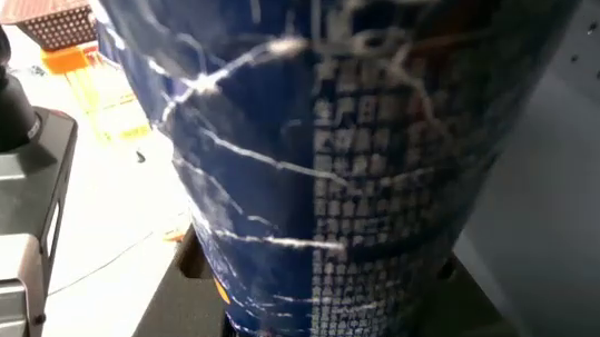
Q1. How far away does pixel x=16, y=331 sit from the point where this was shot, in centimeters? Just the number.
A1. 29.8

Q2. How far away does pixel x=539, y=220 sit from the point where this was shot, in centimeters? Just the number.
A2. 23.6

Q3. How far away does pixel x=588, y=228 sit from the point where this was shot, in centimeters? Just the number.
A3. 23.1

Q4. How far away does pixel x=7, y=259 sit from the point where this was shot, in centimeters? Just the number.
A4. 31.6

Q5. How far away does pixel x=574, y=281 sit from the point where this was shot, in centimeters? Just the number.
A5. 20.8

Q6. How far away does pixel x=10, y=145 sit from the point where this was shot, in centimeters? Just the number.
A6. 40.3

